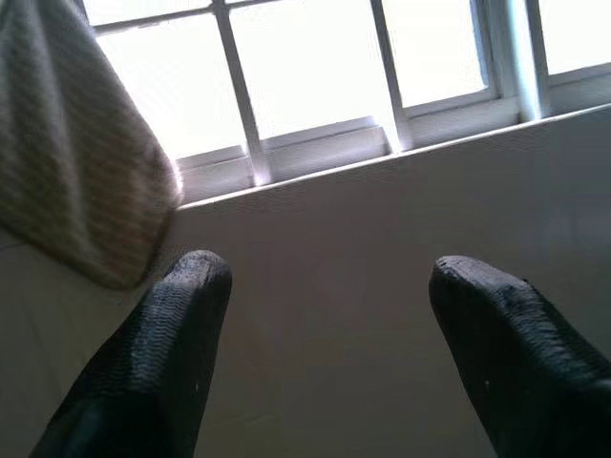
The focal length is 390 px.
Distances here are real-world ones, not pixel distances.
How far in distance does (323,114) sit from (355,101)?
44mm

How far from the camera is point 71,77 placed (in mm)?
367

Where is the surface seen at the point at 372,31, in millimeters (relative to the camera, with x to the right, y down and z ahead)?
(73, -224, 440)

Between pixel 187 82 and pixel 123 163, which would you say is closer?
pixel 123 163

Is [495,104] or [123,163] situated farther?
[495,104]

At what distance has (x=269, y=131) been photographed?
0.468m

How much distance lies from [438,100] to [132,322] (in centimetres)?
50.7

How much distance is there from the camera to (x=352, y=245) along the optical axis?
1.327 ft

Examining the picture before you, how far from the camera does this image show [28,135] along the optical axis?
0.337m

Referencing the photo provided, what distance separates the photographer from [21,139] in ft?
1.097

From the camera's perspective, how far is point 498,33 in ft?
1.604

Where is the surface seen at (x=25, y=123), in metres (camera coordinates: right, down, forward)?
(-0.250, -0.092, 0.338)

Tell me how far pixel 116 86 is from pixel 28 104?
0.079m

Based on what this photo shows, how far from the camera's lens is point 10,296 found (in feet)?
1.160

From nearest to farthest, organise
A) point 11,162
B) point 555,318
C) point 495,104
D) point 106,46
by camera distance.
point 555,318
point 11,162
point 106,46
point 495,104

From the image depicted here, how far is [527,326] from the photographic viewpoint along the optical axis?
0.210 ft

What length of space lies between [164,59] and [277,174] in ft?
0.588

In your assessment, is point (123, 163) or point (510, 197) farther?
point (510, 197)

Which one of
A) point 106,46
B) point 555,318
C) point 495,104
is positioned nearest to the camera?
point 555,318

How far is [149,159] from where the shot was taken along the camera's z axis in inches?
15.00

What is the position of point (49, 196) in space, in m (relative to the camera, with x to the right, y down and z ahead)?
(-0.229, -0.028, 0.339)

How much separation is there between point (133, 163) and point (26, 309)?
168 mm

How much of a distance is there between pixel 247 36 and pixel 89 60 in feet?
0.559
